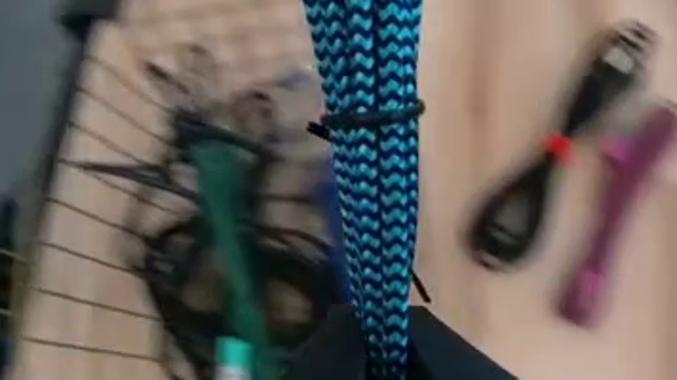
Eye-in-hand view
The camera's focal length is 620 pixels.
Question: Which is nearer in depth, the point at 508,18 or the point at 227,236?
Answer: point at 227,236

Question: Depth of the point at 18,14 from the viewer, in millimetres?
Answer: 1666

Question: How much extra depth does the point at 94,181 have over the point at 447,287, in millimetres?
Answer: 68

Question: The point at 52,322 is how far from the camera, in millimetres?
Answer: 449

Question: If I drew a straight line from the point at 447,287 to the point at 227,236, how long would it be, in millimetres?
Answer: 151

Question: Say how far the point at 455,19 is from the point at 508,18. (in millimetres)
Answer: 40

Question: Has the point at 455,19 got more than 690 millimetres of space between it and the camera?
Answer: No.

